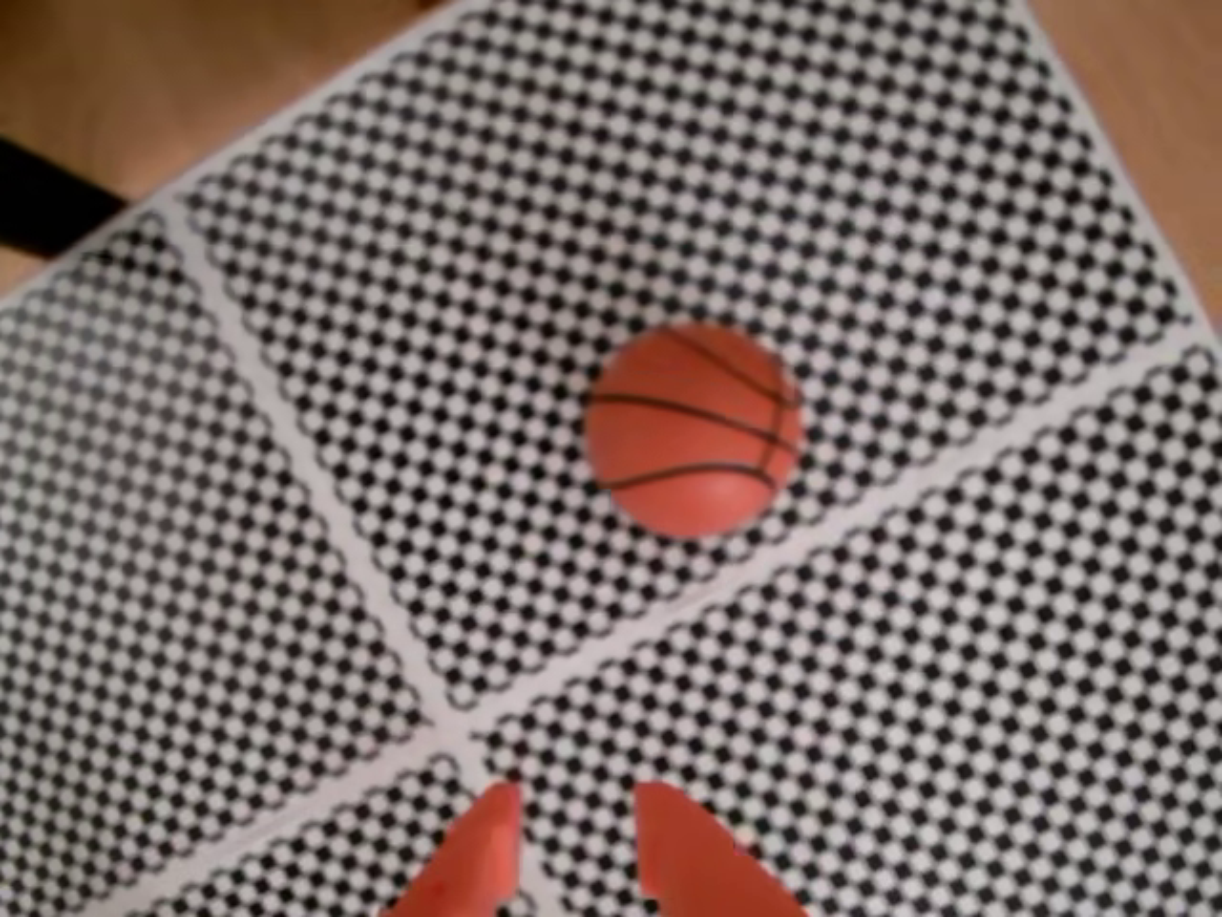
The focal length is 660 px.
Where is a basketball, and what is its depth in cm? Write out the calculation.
Location: (690, 428)
Endpoints: (629, 514), (756, 344)
Size in the image = √((756 - 629)² + (514 - 344)²) = 212 px
Actual size ≈ 5.7 cm
Depth = focal length · actual size / size in the image = 660 · 5.7 / 212 = 17.7 cm
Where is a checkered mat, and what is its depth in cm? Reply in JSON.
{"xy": [917, 652], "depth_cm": 22.9}
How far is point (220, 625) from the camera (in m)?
0.241
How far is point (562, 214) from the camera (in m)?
0.226
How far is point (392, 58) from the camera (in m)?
0.226
